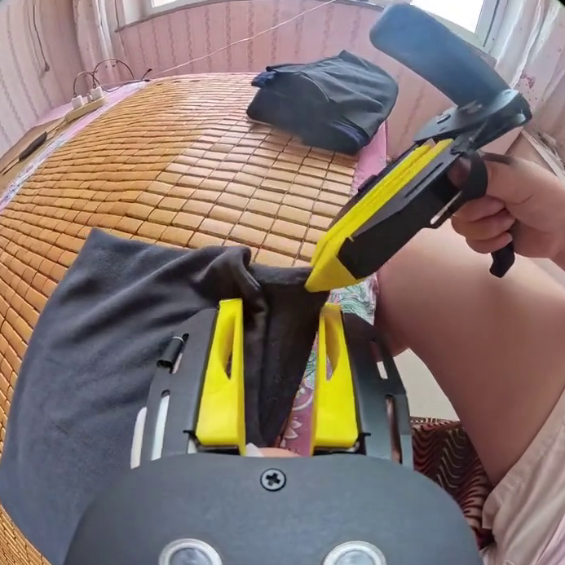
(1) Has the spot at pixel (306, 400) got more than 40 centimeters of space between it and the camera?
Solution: No.
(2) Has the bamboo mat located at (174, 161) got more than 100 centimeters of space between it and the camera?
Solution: No.
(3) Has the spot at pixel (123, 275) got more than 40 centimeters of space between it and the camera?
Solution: No.
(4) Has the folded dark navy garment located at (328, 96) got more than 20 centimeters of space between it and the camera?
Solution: Yes.
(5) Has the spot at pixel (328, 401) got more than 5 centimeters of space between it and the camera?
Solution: Yes.
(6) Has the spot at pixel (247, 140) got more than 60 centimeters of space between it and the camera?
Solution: No.
